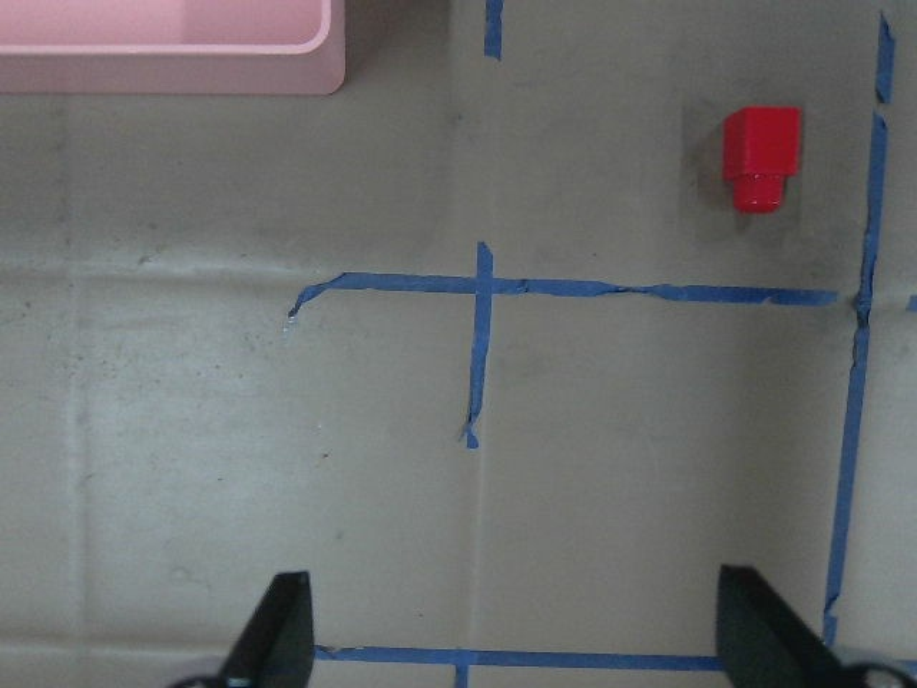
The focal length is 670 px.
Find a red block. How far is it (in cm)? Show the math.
Location: (762, 135)
Edge pixels: (762, 106), (762, 212)
Apparent span = 212 - 106 = 106 px
Real span ≈ 5.9 cm
Distance from the camera = focal length · real span / apparent span = 670 · 5.9 / 106 = 37.3 cm
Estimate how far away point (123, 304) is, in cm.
40.5
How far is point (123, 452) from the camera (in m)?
0.414
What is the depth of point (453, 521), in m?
0.422
